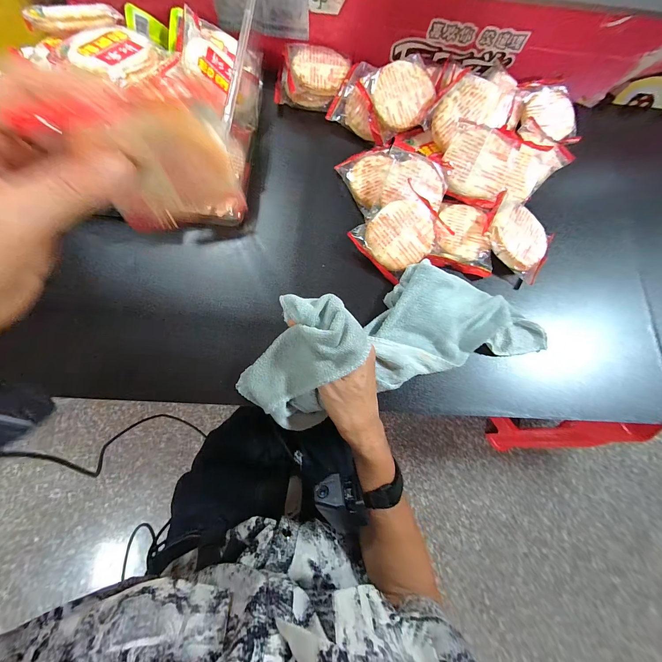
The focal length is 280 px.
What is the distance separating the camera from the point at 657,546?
3.449 feet

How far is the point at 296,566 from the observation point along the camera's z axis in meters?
0.298

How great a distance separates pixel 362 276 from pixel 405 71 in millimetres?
276

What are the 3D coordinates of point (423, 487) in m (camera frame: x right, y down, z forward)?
(0.324, 0.545, 0.992)

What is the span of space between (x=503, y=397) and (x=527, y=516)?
1.863 feet

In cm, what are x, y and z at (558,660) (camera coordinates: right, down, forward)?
(71.8, 103.8, 89.9)

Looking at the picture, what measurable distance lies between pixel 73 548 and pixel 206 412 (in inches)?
20.43

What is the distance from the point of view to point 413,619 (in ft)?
0.831

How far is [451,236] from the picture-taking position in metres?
0.359

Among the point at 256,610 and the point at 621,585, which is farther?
the point at 621,585

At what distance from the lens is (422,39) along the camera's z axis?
1.318 ft

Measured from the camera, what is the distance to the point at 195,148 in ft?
0.515

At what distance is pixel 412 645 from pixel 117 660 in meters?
0.214

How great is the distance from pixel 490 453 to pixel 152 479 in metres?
1.168

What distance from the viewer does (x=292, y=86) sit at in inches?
15.71

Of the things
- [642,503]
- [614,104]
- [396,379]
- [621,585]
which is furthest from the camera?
[642,503]

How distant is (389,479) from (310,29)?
588 millimetres

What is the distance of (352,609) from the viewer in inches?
8.87

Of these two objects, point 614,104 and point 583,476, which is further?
point 583,476

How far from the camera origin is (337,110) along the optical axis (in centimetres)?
39.9

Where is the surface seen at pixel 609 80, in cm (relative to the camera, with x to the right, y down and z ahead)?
(41.7, -37.5, 42.6)

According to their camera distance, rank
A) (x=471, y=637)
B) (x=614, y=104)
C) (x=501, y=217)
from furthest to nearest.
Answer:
(x=471, y=637), (x=614, y=104), (x=501, y=217)

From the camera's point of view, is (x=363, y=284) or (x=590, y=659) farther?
(x=590, y=659)
